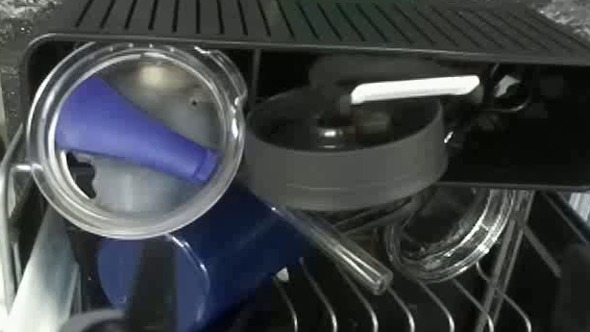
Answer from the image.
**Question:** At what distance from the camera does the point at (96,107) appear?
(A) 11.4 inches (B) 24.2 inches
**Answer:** (A)

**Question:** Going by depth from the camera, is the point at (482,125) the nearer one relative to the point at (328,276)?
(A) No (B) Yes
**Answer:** (B)

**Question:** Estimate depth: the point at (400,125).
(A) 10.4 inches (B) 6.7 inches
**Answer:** (A)

